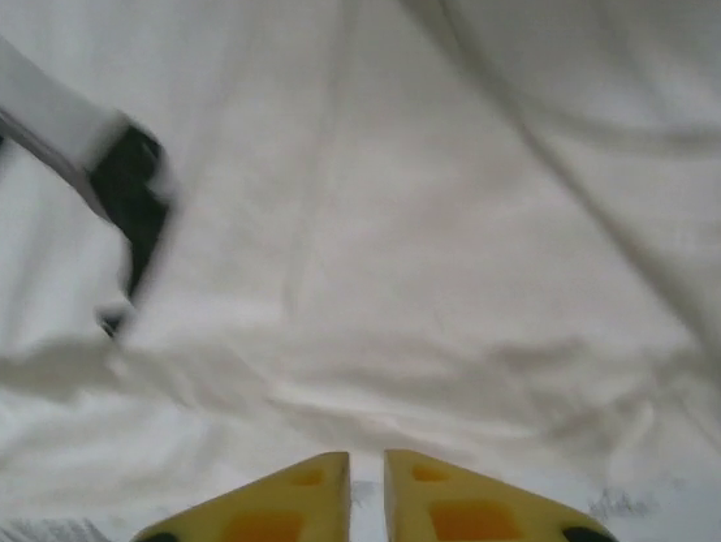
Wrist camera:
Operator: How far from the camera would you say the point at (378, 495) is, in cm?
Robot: 21.5 cm
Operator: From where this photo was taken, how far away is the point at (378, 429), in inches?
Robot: 7.9 in
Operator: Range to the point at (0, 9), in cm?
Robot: 18.7 cm
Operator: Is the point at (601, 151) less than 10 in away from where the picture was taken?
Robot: yes
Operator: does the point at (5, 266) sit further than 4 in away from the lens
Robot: yes
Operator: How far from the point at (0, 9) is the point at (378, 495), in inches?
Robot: 9.4 in
